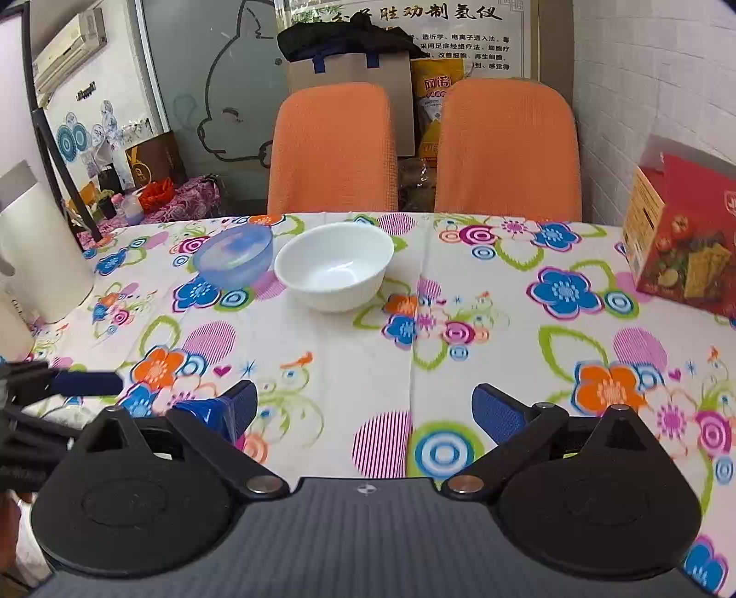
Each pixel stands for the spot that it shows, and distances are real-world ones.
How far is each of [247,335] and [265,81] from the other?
4.508 ft

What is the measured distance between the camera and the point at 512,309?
31.3 centimetres

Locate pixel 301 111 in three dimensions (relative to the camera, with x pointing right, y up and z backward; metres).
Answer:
(-0.185, 0.515, -0.822)

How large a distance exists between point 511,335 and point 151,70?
1.966m

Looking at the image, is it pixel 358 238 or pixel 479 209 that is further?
pixel 479 209

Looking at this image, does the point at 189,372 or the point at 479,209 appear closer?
the point at 189,372

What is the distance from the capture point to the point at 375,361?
288 millimetres

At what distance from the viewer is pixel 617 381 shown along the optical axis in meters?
0.231

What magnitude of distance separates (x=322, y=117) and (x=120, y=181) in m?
1.771

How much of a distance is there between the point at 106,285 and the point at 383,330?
18.19 inches

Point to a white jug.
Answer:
(39, 258)

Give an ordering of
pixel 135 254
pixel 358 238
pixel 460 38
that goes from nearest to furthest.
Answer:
pixel 358 238 < pixel 135 254 < pixel 460 38

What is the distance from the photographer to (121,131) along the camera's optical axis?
1.476m

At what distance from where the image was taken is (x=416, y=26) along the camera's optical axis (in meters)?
0.940

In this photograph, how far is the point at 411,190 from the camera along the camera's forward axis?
1074mm

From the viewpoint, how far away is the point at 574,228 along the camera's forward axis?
0.408m

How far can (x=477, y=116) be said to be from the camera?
0.733 meters

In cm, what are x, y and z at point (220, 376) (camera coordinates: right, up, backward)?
(-13.7, -7.0, -29.0)
